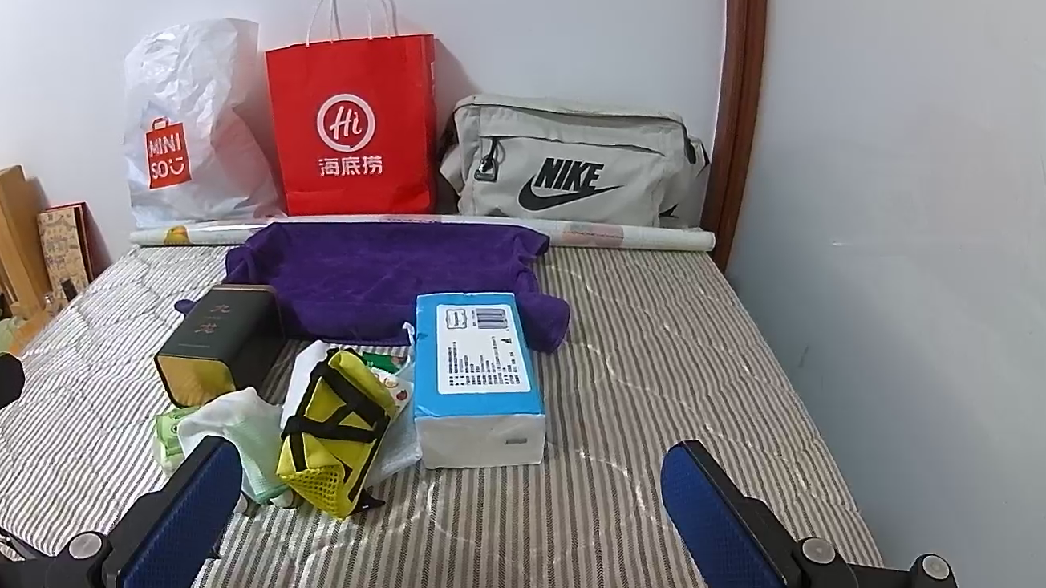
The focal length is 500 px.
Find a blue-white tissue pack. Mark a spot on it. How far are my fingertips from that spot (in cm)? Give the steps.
Where the fingertips would meet: pixel (457, 435), depth ≈ 12.9 cm
Blue-white tissue pack: pixel (480, 407), depth ≈ 32.0 cm
Ahead = object depth - fingertip depth = 32.0 - 12.9 = 19.1 cm
Right of the fingertips ≈ 1.6 cm
Down from the fingertips ≈ 3.4 cm
Total distance = √(ahead² + right² + down²) = √(19.1² + 1.6² + 3.4²) = 19.5 cm
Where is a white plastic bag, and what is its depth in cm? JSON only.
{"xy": [194, 164], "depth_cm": 62.5}
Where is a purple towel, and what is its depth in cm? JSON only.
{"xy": [346, 280], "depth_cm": 57.9}
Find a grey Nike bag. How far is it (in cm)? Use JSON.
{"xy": [524, 157], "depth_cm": 64.7}
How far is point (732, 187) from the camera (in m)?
0.73
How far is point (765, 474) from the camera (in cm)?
32.2
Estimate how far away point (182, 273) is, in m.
0.61
